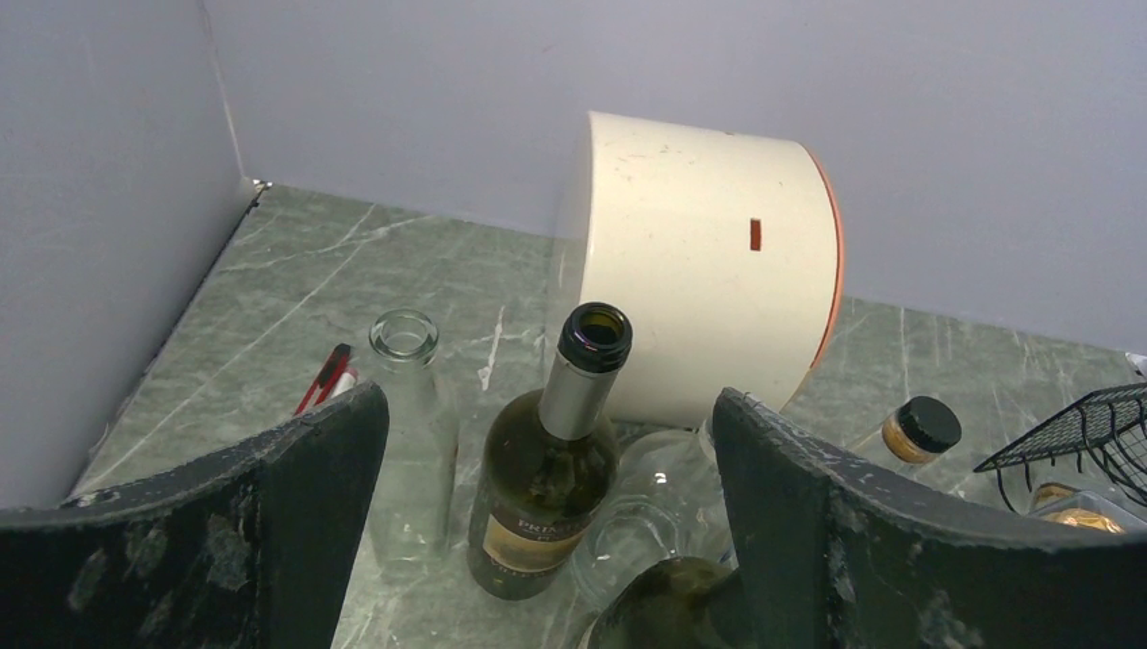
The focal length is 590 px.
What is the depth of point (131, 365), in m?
0.50
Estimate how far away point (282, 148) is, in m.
0.63
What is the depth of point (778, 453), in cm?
10.2
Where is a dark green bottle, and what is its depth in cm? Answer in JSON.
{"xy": [551, 445], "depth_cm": 28.8}
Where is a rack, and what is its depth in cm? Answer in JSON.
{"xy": [1097, 426], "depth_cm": 62.3}
